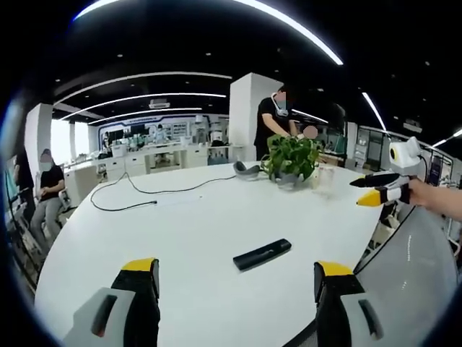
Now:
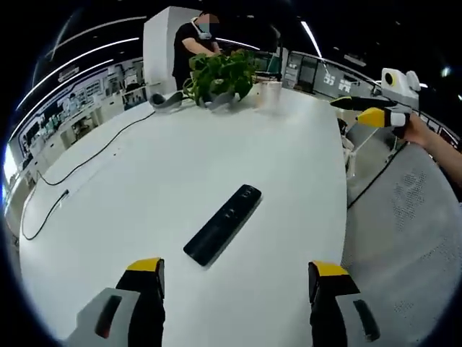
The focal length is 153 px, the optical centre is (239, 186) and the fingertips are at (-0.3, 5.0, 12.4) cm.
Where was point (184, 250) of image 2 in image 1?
[233, 259]
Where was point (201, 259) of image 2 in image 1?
[240, 267]
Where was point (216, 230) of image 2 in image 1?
[256, 256]
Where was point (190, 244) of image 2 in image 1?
[238, 257]
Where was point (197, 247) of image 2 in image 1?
[241, 260]
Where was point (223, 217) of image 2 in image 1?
[263, 251]
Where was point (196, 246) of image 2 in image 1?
[241, 259]
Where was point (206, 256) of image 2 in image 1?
[244, 266]
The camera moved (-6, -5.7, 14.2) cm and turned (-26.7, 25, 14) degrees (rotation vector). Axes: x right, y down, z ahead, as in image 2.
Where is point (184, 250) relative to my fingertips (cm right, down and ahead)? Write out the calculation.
In image 1: (233, 259)
Lens distortion: large, but it mostly cancels out here
Without the rotation = (233, 259) rotated by (26.7, -25, -14) degrees = (174, 193)
Disparity in y = 193 - 250 = -57 px
Pixels from centre = 193 - 186 = 7 px
Depth = (focal length * move down - pixels from centre * move ahead) / disparity = (153 * (-5.7) - 7 * 14.2) / (-57) = (-872.1 - 99.4) / (-57) = -971.5 / (-57) = 17.0 cm
Right of the camera ~ -6.8 cm
Down from the camera ~ 7.9 cm
From the fingertips = (right, down, depth) - fingertips = (-6.8, 7.9, 17.0) - (-0.3, 5.0, 12.4) = (-6.5, 2.9, 4.6) cm
Would closing now pinch that exact spot? no
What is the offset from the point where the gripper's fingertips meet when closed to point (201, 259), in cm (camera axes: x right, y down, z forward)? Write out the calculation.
In image 1: (240, 267)
Lens distortion: small
Without the rotation = (240, 267) rotated by (26.7, -25, -14) degrees = (184, 197)
Disparity in y = 197 - 259 = -62 px
Pixels from centre = 197 - 186 = 11 px
Depth = (focal length * move down - pixels from centre * move ahead) / disparity = (153 * (-5.7) - 11 * 14.2) / (-62) = (-872.1 - 156.2) / (-62) = -1028.3 / (-62) = 16.6 cm
Right of the camera ~ -4.6 cm
Down from the camera ~ 8.7 cm
From the fingertips = (right, down, depth) - fingertips = (-4.6, 8.7, 16.6) - (-0.3, 5.0, 12.4) = (-4.3, 3.7, 4.2) cm
Would closing now pinch that exact spot? no
